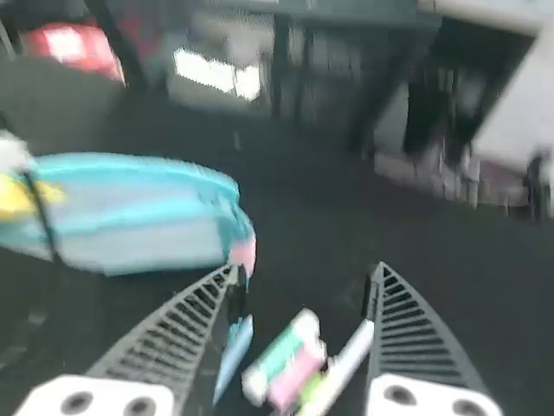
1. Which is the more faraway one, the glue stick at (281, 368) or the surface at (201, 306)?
The glue stick at (281, 368).
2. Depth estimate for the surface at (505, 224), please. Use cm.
44.7 cm.
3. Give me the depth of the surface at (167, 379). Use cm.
8.1 cm.
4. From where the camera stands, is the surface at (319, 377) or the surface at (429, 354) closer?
The surface at (429, 354).
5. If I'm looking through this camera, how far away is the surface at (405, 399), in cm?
7.6 cm.
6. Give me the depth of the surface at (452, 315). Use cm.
36.7 cm.
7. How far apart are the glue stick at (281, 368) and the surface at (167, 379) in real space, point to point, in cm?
26.5 cm.
